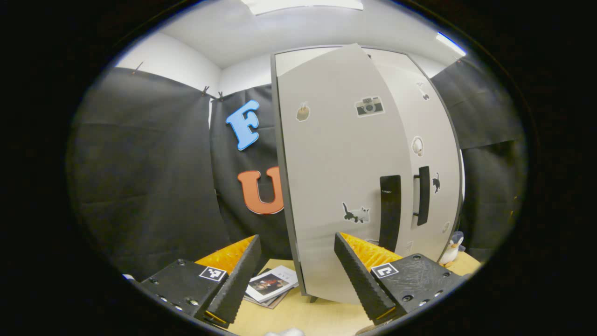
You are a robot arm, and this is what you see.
**Question:** Relative to the camera, is pixel column 226, row 79 farther off than pixel column 272, row 197? Answer yes or no.
**Answer:** yes

**Question:** Is pixel column 219, row 189 at less than 49 centimeters from the camera? Answer yes or no.
**Answer:** no

**Question:** Now determine: pixel column 339, row 235 or pixel column 301, row 90, which is farther from the camera?
**Answer:** pixel column 301, row 90

**Question:** Find the distance between pixel column 259, row 213 and the camera. Measure in cm. A rough figure will do.
**Answer:** 89

